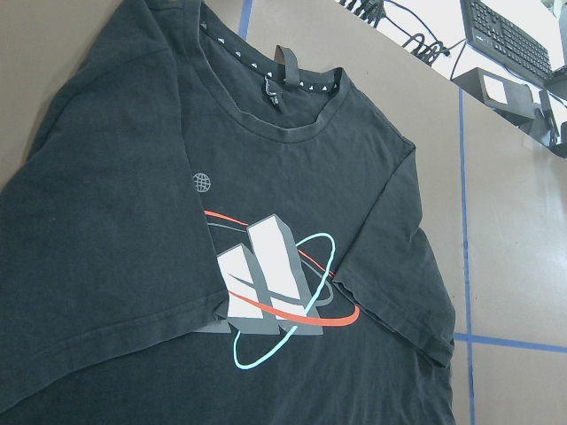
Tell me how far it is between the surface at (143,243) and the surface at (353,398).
0.262 m.

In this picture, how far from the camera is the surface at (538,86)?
1.107 m.

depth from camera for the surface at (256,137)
0.410 m.

